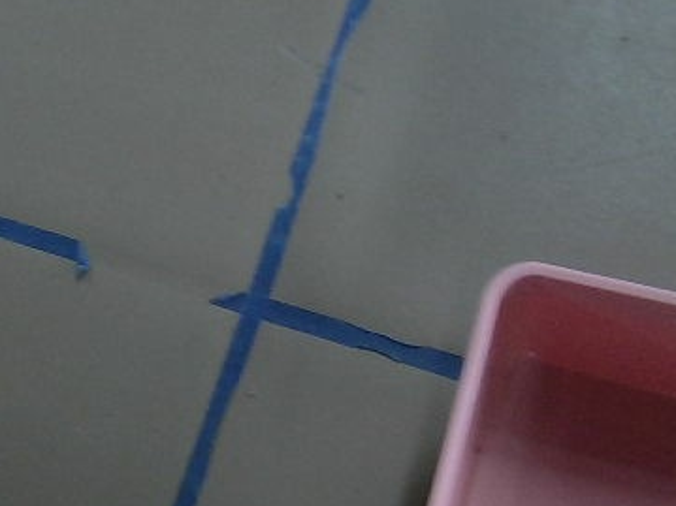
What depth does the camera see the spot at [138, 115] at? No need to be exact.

414 millimetres

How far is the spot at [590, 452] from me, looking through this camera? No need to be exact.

347 millimetres

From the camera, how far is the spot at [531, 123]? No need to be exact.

389 millimetres

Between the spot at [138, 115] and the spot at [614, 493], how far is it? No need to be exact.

268 millimetres

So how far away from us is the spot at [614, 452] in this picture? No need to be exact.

345 millimetres

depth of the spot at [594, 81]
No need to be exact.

391 millimetres

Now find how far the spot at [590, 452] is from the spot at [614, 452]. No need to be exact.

9 millimetres

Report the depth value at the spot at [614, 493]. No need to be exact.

341 millimetres

